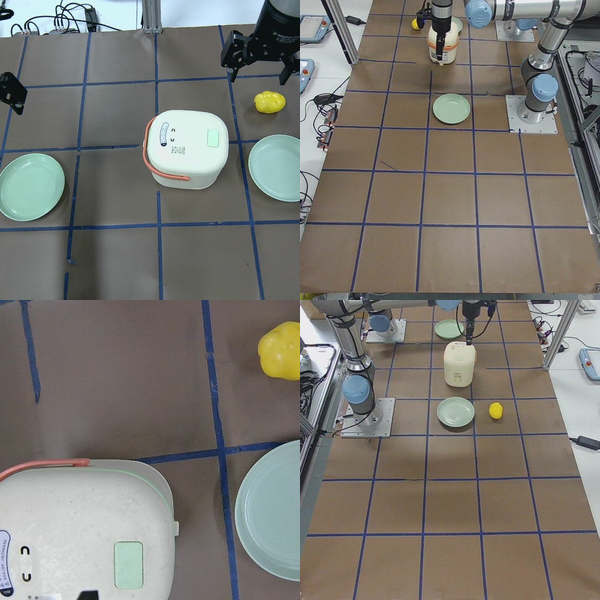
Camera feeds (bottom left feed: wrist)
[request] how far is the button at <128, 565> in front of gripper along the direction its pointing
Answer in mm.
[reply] Approximately 140 mm.
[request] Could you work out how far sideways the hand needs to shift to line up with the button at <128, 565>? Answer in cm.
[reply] I'd say 5.4 cm to the left.
